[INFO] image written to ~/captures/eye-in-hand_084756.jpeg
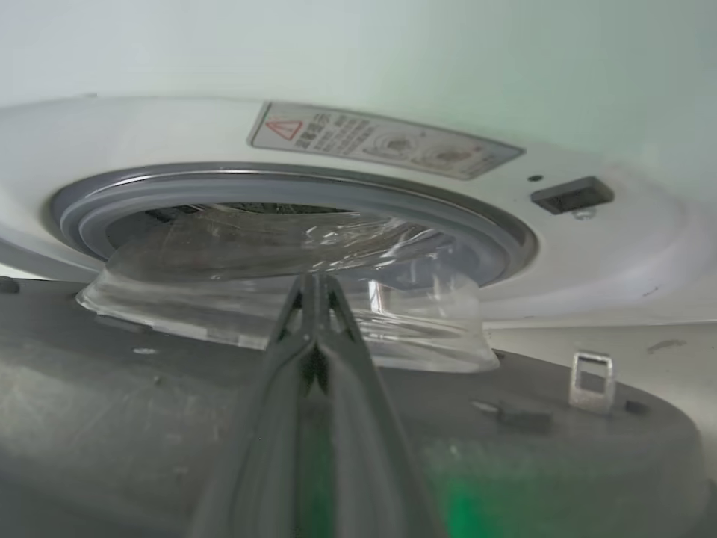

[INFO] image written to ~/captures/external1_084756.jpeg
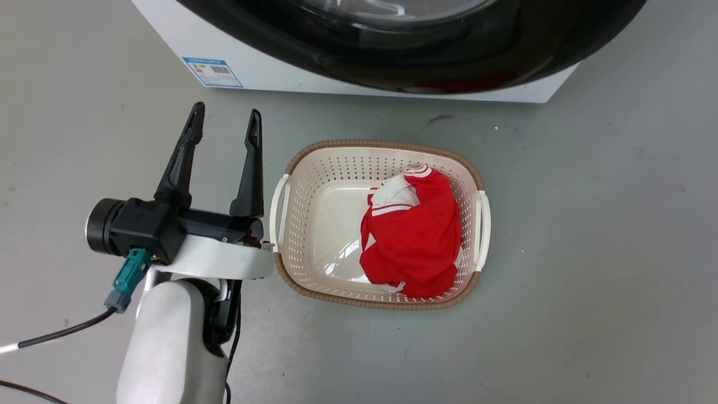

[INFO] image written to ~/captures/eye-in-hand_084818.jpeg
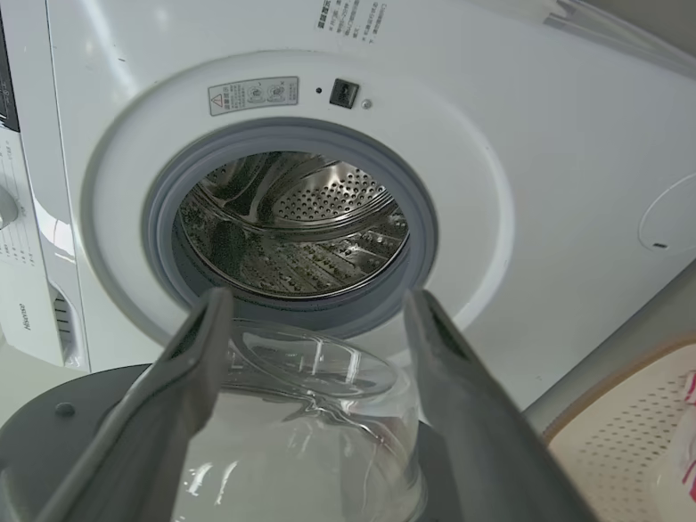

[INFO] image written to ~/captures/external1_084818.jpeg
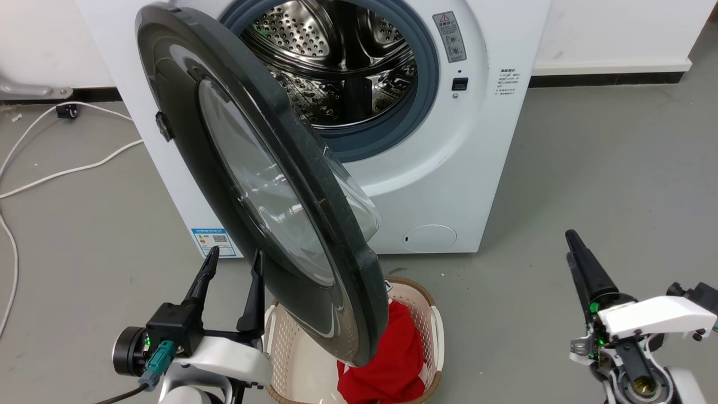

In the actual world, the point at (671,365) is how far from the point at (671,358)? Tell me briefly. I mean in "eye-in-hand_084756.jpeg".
That's roughly 0.9 cm.

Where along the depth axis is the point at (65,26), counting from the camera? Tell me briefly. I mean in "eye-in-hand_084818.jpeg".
The camera is 32.7 cm from the point at (65,26).

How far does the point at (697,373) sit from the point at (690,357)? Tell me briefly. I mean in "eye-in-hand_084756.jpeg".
It comes to 2.1 cm.

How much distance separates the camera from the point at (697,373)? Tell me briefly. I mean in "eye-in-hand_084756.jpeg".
Roughly 49.3 cm from the viewpoint.

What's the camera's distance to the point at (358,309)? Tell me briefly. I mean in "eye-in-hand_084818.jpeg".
Around 63.2 cm.

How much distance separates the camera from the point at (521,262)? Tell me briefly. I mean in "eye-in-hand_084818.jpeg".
52.2 cm, roughly.

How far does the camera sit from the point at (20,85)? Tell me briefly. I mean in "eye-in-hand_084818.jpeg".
About 35.7 cm.

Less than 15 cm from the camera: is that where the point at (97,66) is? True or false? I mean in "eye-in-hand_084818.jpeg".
false

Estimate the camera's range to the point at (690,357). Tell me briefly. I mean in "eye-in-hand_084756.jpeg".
Somewhere near 50.0 cm.

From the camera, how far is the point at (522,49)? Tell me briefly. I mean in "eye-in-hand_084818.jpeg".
About 36.3 cm.

